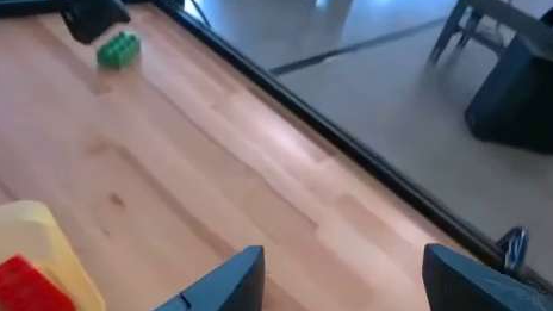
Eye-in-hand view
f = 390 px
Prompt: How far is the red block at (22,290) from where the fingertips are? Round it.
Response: Close to 0.30 m.

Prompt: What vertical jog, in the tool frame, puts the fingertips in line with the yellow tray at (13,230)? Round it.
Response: It's 0.07 m down.

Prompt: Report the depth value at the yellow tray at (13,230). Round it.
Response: It's roughly 0.30 m from the lens.

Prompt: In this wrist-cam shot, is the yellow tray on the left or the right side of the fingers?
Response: The yellow tray? left.

